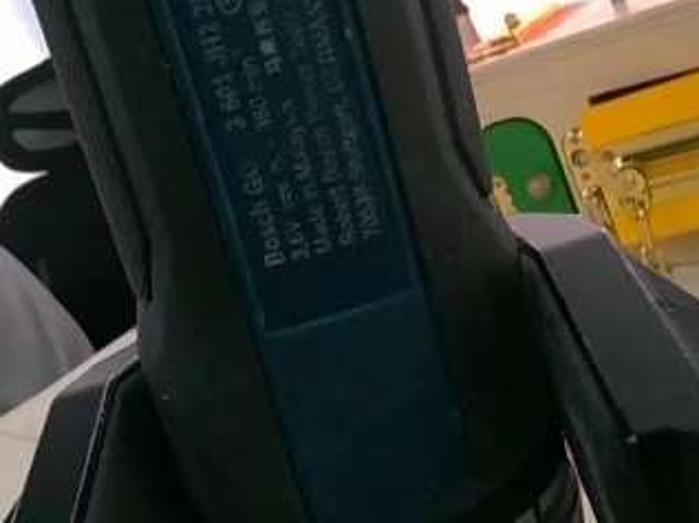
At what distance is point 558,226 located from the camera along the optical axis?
8.4 centimetres

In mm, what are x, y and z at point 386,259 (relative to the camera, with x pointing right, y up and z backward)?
(3, 0, -67)

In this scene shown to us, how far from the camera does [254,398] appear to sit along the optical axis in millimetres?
69

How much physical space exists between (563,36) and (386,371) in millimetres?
403

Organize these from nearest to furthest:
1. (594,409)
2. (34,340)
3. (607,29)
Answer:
(594,409) < (607,29) < (34,340)

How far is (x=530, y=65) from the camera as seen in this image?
0.449 m

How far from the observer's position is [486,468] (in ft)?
0.242

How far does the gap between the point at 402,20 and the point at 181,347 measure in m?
0.031

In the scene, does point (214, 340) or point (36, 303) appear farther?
point (36, 303)

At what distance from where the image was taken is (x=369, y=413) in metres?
0.070

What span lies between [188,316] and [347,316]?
1.3 cm

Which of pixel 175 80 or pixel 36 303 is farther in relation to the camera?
pixel 36 303

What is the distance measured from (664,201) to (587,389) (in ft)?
1.278

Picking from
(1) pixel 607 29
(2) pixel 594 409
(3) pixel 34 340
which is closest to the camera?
(2) pixel 594 409

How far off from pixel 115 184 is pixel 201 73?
13 millimetres

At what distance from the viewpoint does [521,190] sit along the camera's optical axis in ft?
1.522

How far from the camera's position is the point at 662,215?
0.429 meters

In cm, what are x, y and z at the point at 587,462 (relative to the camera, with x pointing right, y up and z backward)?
(1.8, -1.5, -6.7)

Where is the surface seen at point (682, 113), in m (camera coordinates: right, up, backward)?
(0.153, 0.068, -0.410)

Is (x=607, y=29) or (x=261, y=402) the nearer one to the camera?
(x=261, y=402)

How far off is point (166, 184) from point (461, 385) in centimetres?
2.9

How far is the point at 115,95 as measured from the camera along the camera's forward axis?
0.064m

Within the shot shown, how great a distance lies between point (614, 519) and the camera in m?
0.062
